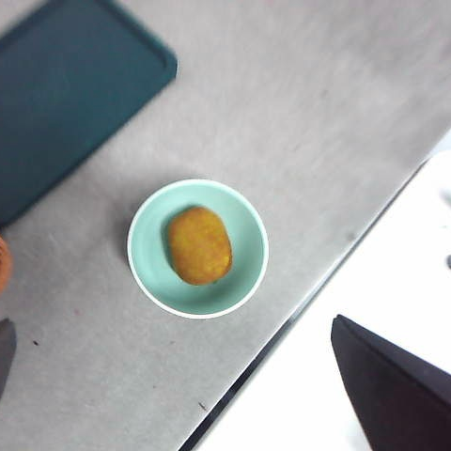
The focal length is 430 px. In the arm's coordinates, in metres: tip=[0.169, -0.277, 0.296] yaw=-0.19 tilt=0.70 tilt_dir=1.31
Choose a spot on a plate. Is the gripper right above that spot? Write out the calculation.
Plate: pixel (38, 104)
Going straight down, the gripper lands at: (160, 361)
Offset right in the picture ≈ -0.129 m
Offset up in the picture ≈ 0.252 m
Picture right, in the arm's axes = (cos(yaw), sin(yaw)) = (cos(-0.19), sin(-0.19)) = (0.982, -0.189)
Picture up, in the arm's axes = (-sin(yaw), cos(yaw)) = (0.189, 0.982)
Move = offset right · picture right + offset up · picture up = -0.129 · (0.982, -0.189) + 0.252 · (0.189, 0.982) = (-0.079, 0.272) m
Goal = tip + move = (0.169, -0.277) + (-0.079, 0.272) = (0.090, -0.005) m
Distance to move = √((-0.079)² + 0.272²) = 0.283 m
Lined up (within 0.02 m)? 0.283 ≥ 0.02, so no
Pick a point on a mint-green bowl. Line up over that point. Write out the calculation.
Mint-green bowl: pixel (147, 274)
Going straight down, the gripper lands at: (160, 361)
Offset right in the picture ≈ -0.013 m
Offset up in the picture ≈ 0.075 m
Picture right, in the arm's axes = (cos(yaw), sin(yaw)) = (cos(-0.19), sin(-0.19)) = (0.982, -0.189)
Picture up, in the arm's axes = (-sin(yaw), cos(yaw)) = (0.189, 0.982)
Move = offset right · picture right + offset up · picture up = -0.013 · (0.982, -0.189) + 0.075 · (0.189, 0.982) = (0.001, 0.076) m
Goal = tip + move = (0.169, -0.277) + (0.001, 0.076) = (0.170, -0.201) m
Distance to move = √(0.001² + 0.076²) = 0.076 m
Lined up before the move (within 0.02 m)? 0.076 ≥ 0.02, so no
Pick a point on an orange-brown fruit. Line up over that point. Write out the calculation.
Orange-brown fruit: pixel (198, 244)
Going straight down, the gripper lands at: (160, 361)
Offset right in the picture ≈ 0.032 m
Offset up in the picture ≈ 0.095 m
Picture right, in the arm's axes = (cos(yaw), sin(yaw)) = (cos(-0.19), sin(-0.19)) = (0.982, -0.189)
Picture up, in the arm's axes = (-sin(yaw), cos(yaw)) = (0.189, 0.982)
Move = offset right · picture right + offset up · picture up = 0.032 · (0.982, -0.189) + 0.095 · (0.189, 0.982) = (0.049, 0.087) m
Goal = tip + move = (0.169, -0.277) + (0.049, 0.087) = (0.218, -0.190) m
Distance to move = √(0.049² + 0.087²) = 0.100 m
Lined up before the move (within 0.02 m)? 0.100 ≥ 0.02, so no
